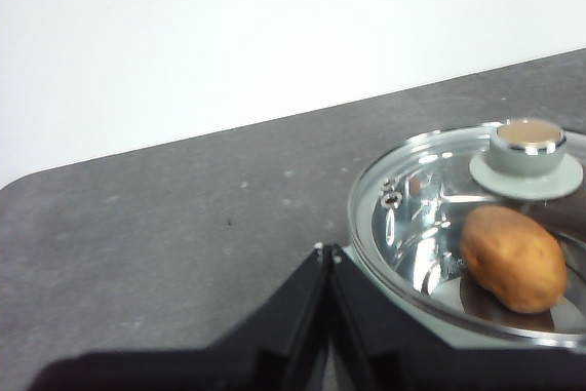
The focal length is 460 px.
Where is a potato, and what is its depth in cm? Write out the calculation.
Position in the image: (515, 260)
Endpoints: (487, 290), (539, 225)
Apparent span = sqrt((539 - 487)^2 + (290 - 225)^2) = 83 px
Physical span ≈ 6.3 cm
Depth = focal length * physical span / apparent span = 460 * 6.3 / 83 = 34.9 cm
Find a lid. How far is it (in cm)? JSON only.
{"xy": [413, 200], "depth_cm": 39.3}
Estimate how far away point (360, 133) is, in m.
0.738
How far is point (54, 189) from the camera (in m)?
0.708
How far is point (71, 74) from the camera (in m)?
0.712
